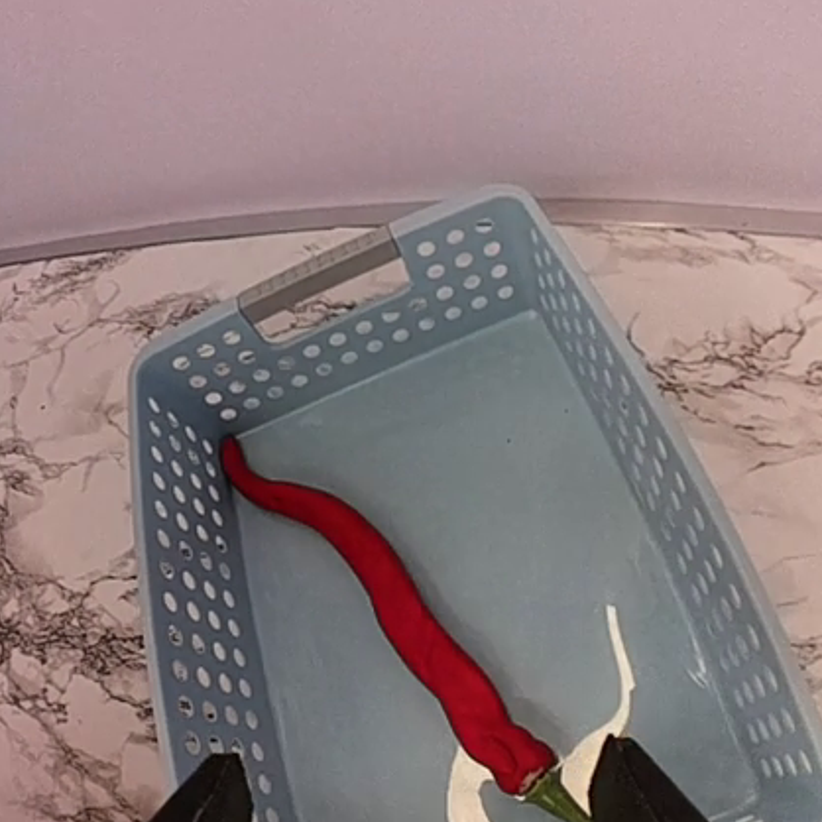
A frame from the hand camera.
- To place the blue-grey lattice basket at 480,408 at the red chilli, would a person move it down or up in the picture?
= down
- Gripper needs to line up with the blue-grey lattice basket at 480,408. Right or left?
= right
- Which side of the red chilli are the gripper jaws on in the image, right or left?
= left
